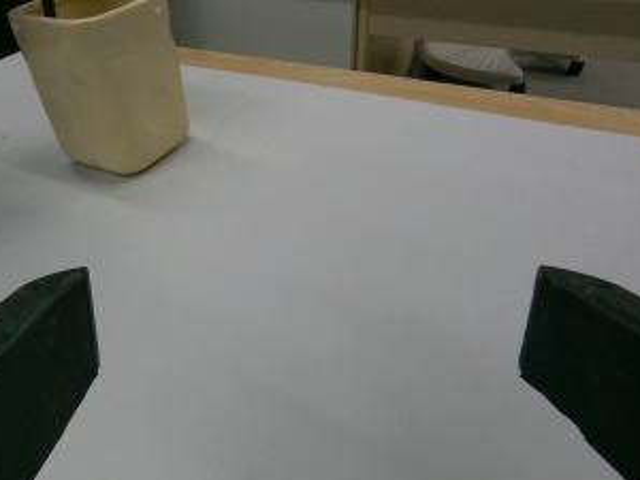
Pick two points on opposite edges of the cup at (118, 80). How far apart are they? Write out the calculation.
Actual size ≈ 9.4 cm
Edge pixels: (41, 95), (177, 69)
Apparent size = √((177 - 41)² + (95 - 69)²) = 138 px
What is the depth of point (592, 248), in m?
0.251
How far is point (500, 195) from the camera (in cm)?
29.2
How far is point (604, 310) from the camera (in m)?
0.077
